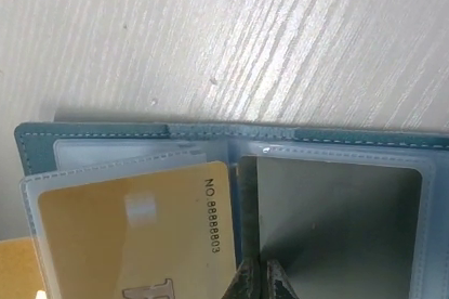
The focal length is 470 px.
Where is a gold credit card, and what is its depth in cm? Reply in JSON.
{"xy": [137, 230], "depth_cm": 13.8}
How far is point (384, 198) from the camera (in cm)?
13.7
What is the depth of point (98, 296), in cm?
13.9
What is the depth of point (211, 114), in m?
0.151
